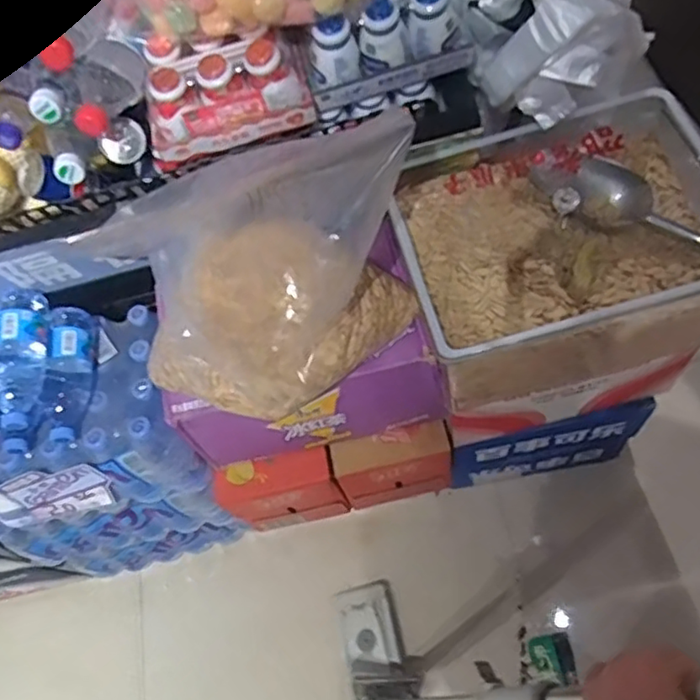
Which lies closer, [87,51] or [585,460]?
[87,51]

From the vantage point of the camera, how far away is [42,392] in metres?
0.870

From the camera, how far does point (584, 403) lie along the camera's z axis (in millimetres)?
1035

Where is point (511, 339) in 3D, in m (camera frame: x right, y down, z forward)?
(0.182, -0.012, 0.710)

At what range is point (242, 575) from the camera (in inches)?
52.99

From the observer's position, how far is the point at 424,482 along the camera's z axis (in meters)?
1.099

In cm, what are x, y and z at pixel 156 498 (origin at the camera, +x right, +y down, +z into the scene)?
(-31.7, 24.4, 103.1)

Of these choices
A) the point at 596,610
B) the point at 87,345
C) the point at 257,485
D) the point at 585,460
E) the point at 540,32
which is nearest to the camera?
the point at 540,32

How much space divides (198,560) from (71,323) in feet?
2.160

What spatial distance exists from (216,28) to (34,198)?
0.301 meters

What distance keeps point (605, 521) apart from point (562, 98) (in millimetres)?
851

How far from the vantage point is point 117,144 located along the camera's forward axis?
0.774m

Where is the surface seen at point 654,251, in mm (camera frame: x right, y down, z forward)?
(389, -125, 803)

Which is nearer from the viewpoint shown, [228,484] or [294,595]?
[228,484]

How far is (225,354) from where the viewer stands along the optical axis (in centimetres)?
76.4

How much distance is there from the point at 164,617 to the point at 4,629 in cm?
34.6

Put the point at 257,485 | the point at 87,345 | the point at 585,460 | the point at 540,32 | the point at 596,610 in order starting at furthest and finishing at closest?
the point at 585,460, the point at 596,610, the point at 257,485, the point at 87,345, the point at 540,32

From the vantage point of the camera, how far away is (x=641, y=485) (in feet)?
4.212

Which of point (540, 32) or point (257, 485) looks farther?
point (257, 485)

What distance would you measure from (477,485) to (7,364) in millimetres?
904

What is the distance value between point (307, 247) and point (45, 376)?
411 mm

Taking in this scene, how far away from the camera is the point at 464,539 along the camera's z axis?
1289 millimetres

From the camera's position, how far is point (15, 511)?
0.950m
